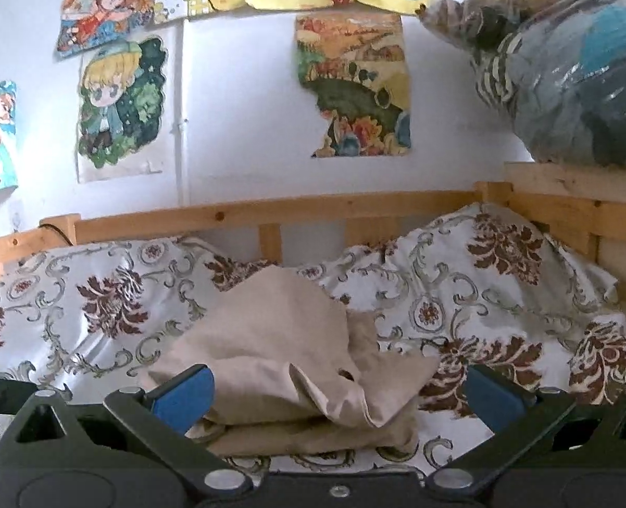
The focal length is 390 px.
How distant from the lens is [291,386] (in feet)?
1.000

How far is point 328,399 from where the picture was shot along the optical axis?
29.7 centimetres

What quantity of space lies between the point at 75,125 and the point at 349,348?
0.891m

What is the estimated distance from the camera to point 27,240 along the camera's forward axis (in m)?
0.711

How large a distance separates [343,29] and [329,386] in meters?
0.835

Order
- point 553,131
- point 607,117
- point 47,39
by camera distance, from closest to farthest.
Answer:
point 607,117, point 553,131, point 47,39

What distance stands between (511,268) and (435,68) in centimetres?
55.3

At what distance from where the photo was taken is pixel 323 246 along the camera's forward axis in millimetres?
862

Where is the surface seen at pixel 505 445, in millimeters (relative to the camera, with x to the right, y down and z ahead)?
(36, 36, 61)

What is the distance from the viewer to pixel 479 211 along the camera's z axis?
71.6cm

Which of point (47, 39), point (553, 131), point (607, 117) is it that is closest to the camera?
point (607, 117)

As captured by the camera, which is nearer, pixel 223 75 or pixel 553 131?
pixel 553 131

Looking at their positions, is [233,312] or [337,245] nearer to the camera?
[233,312]

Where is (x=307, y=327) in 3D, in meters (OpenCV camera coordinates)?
(-0.007, 0.087, 0.455)

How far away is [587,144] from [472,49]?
344mm

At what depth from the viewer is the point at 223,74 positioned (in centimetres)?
84.0

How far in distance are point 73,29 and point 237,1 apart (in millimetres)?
482

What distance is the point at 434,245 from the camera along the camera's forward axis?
68.5 centimetres

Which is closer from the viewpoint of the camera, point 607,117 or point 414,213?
point 607,117

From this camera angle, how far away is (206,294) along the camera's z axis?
0.725 meters

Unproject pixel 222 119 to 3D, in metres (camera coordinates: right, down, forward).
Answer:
(-0.214, -0.314, 0.859)

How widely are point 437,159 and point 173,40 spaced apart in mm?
719

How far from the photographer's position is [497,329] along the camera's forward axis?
18.21 inches
